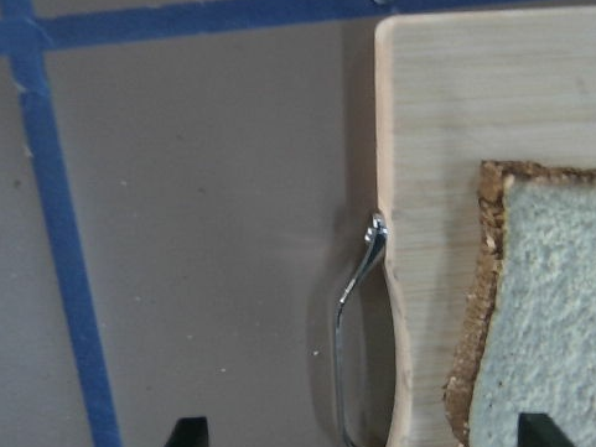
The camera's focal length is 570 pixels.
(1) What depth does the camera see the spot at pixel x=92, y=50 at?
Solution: 18.1cm
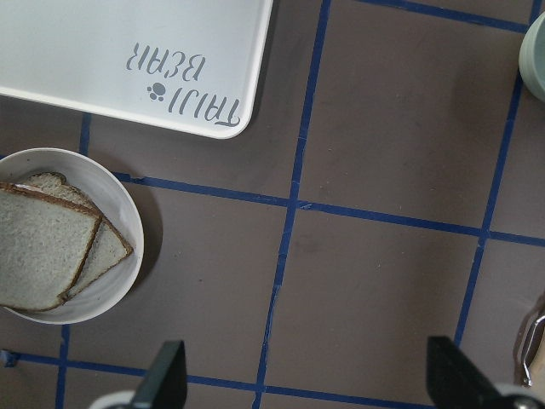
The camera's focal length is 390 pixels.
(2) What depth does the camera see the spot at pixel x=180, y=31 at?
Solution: 43.2cm
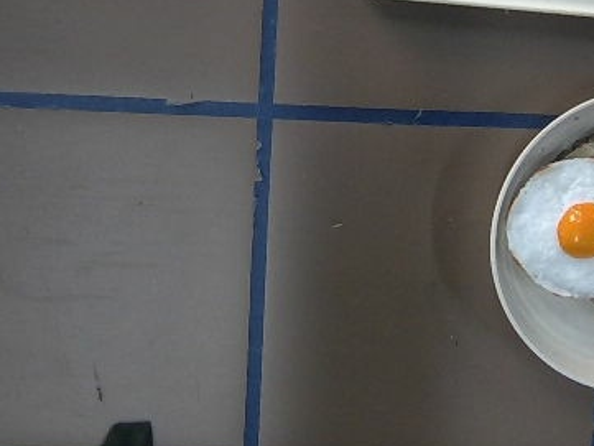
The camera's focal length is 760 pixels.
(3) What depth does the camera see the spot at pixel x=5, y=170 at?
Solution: 50.3cm
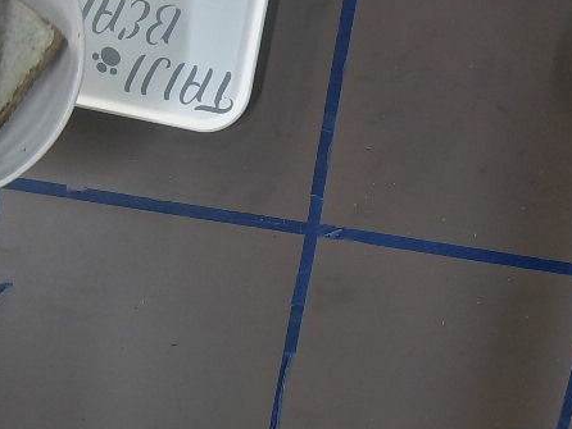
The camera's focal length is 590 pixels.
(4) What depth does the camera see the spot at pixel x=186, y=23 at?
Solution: 44.1cm
